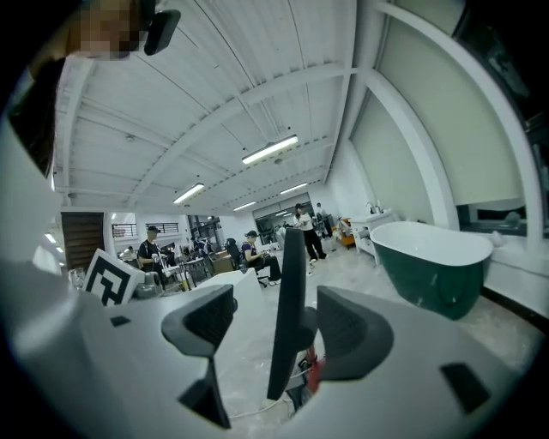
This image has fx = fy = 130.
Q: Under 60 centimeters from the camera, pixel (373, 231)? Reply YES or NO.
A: NO
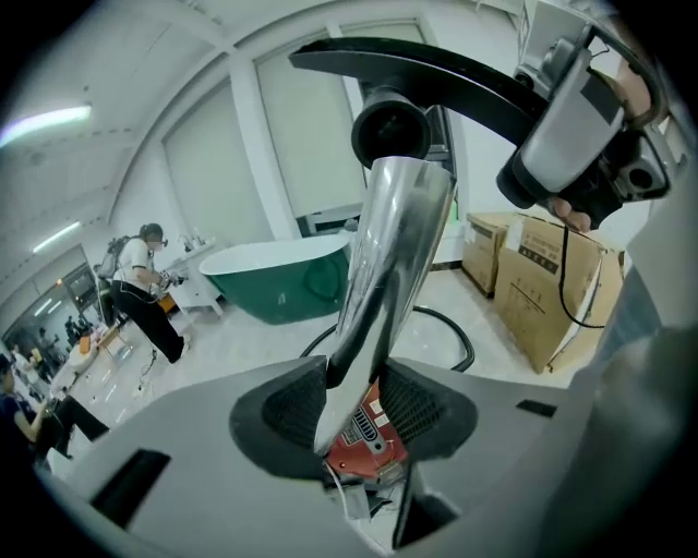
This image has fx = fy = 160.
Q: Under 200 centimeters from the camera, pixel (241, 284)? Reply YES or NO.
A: YES
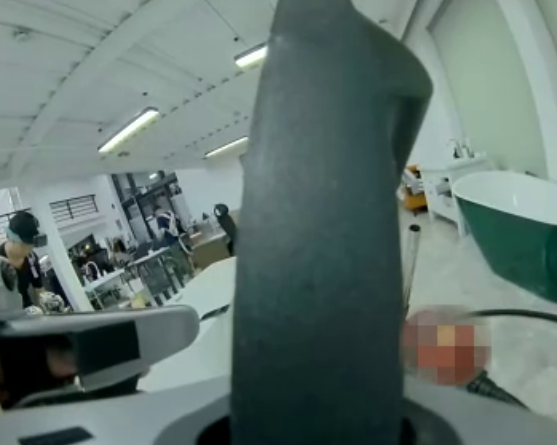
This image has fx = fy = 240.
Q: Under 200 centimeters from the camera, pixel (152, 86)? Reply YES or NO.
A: NO
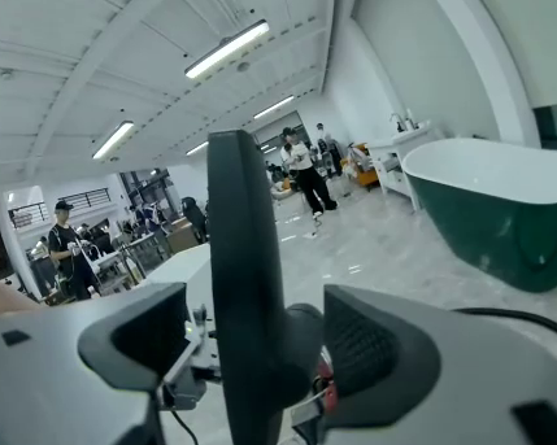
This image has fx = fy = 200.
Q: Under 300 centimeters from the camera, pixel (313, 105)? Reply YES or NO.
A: NO
